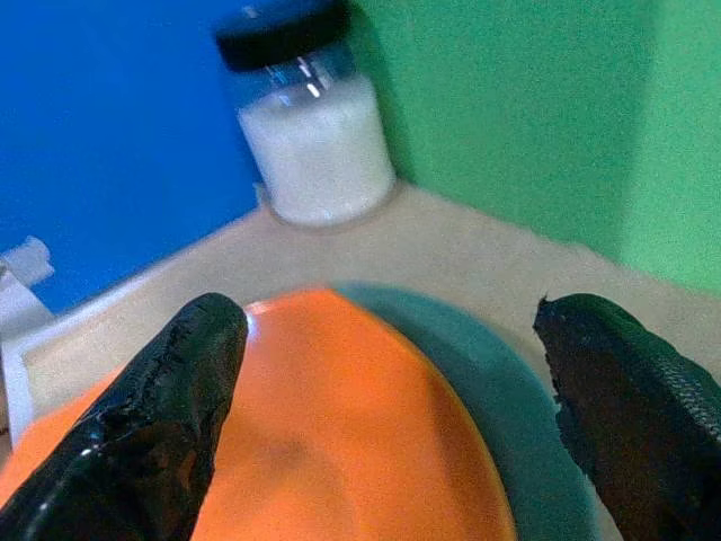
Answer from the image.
- Camera distance of the spot at pixel (686,521)?
- 2.4 inches
- Camera distance of the spot at pixel (371,105)?
- 13.7 inches
- Camera distance of the spot at pixel (455,61)?
- 10.6 inches
- Camera distance of the spot at pixel (603,265)?
- 10.4 inches
- Camera distance of the spot at pixel (163,398)?
- 2.5 inches
- Camera distance of the spot at pixel (350,65)?
- 13.3 inches
